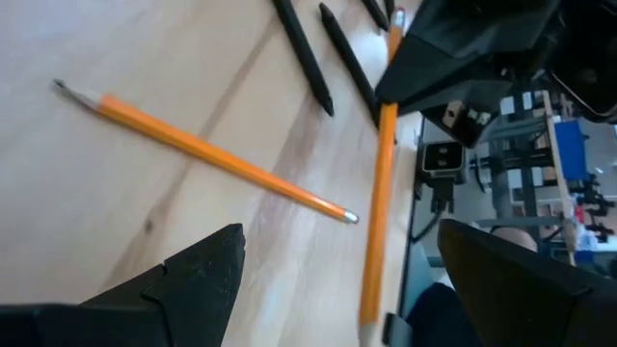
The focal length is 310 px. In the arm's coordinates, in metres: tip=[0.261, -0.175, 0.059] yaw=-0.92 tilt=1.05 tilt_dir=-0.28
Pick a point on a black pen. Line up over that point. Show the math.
Black pen: pixel (287, 15)
Where the gripper would land: (220, 233)
Gap right in the picture ~ 0.037 m
Gap up in the picture ~ 0.136 m
Picture right, in the arm's axes = (cos(yaw), sin(yaw)) = (cos(-0.92), sin(-0.92)) = (0.606, -0.796)
Picture up, in the arm's axes = (-sin(yaw), cos(yaw)) = (0.796, 0.606)
Move = gap right * picture right + gap up * picture up = 0.037 * (0.606, -0.796) + 0.136 * (0.796, 0.606) = (0.131, 0.053) m
Goal = tip + move = (0.261, -0.175) + (0.131, 0.053) = (0.392, -0.122) m
Length of the move = sqrt(0.131**2 + 0.053**2) = 0.141 m
Lined up to begin with (within 0.02 m)? 0.141 >= 0.02, so no
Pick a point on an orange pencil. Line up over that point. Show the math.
Orange pencil: pixel (101, 102)
Where the gripper would land: (220, 233)
Gap right in the picture ~ -0.056 m
Gap up in the picture ~ 0.045 m
Picture right, in the arm's axes = (cos(yaw), sin(yaw)) = (cos(-0.92), sin(-0.92)) = (0.606, -0.796)
Picture up, in the arm's axes = (-sin(yaw), cos(yaw)) = (0.796, 0.606)
Move = gap right * picture right + gap up * picture up = -0.056 * (0.606, -0.796) + 0.045 * (0.796, 0.606) = (0.002, 0.072) m
Goal = tip + move = (0.261, -0.175) + (0.002, 0.072) = (0.263, -0.103) m
Length of the move = sqrt(0.002**2 + 0.072**2) = 0.072 m
Lined up to begin with (within 0.02 m)? 0.072 >= 0.02, so no
